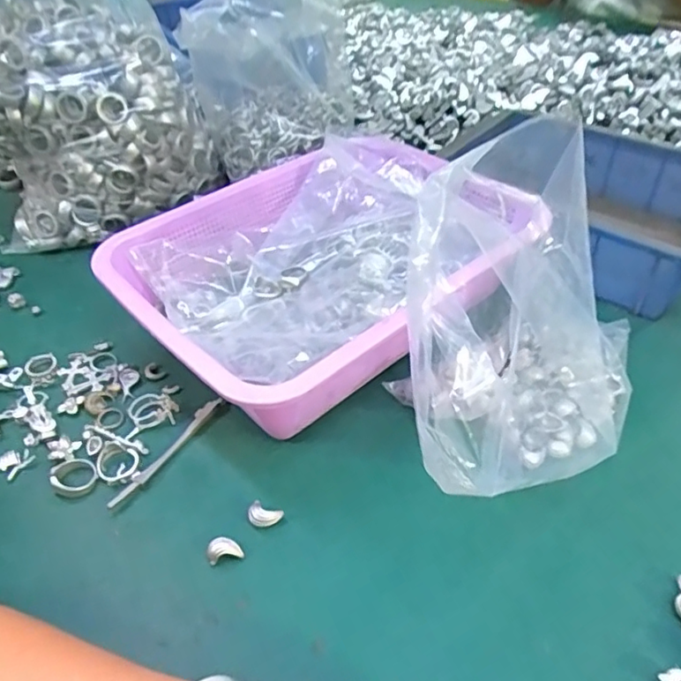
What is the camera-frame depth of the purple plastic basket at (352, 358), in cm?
46.2
